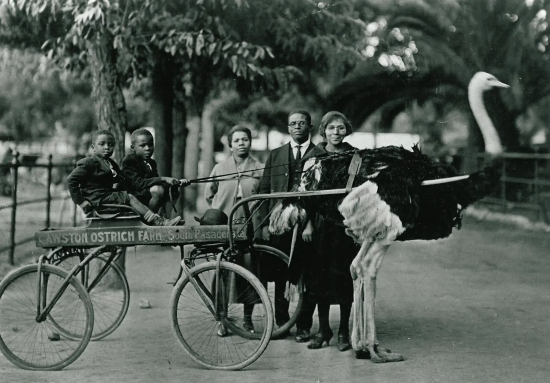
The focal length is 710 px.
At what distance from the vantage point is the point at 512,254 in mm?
10992

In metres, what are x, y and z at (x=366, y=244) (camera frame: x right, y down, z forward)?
(0.70, 0.41, 5.43)

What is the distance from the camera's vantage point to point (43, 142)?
119 ft

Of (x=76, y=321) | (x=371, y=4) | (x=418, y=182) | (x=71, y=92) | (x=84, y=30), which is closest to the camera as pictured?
(x=418, y=182)

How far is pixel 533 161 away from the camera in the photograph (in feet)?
56.6

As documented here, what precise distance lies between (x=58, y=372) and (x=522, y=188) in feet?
43.1

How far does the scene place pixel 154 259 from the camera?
10766mm

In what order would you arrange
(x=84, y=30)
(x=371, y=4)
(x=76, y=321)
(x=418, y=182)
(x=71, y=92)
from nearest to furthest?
1. (x=418, y=182)
2. (x=76, y=321)
3. (x=84, y=30)
4. (x=371, y=4)
5. (x=71, y=92)

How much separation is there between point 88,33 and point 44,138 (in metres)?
30.5

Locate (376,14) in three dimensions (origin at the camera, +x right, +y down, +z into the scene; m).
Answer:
(2.16, -3.77, 15.14)

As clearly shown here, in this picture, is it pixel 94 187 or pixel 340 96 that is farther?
pixel 340 96

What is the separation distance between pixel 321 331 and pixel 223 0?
14.8 ft

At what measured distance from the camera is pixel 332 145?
231 inches

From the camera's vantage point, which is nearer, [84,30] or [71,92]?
[84,30]

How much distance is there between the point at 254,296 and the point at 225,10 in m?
4.69

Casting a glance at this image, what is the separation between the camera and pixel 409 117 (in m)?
30.4

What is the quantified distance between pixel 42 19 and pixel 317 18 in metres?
3.91

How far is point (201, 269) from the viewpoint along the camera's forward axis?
5.26 metres

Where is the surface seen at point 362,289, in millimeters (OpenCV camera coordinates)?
(672, 744, 5426)

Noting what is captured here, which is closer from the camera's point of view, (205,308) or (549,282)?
(205,308)

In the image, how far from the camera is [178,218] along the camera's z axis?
5406mm

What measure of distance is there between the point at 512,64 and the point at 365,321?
1249cm

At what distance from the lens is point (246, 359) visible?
5.11m
